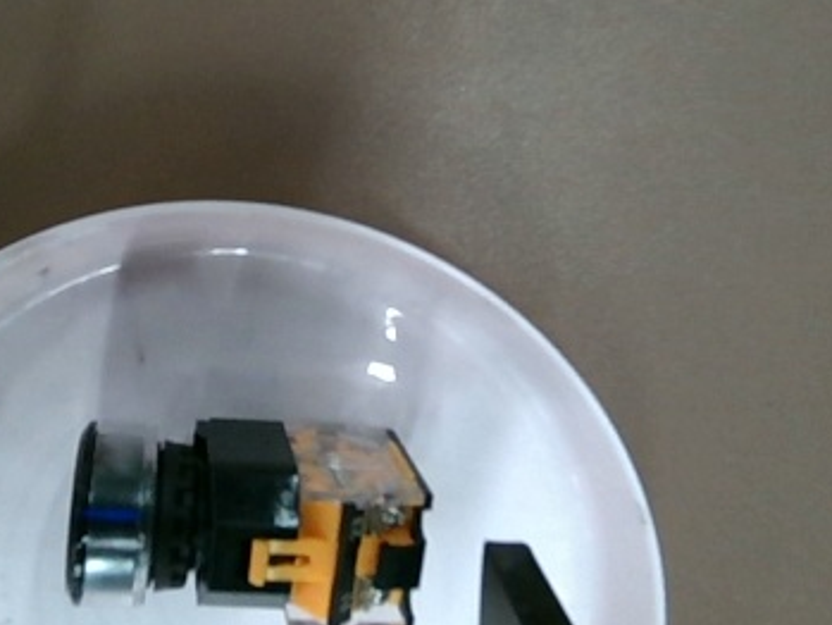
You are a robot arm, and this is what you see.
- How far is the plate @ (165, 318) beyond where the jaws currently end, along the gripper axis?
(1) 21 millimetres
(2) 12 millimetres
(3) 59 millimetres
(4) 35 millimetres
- (4)
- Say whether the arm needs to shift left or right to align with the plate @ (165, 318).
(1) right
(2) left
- (2)
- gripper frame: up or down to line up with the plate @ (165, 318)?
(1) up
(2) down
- (1)
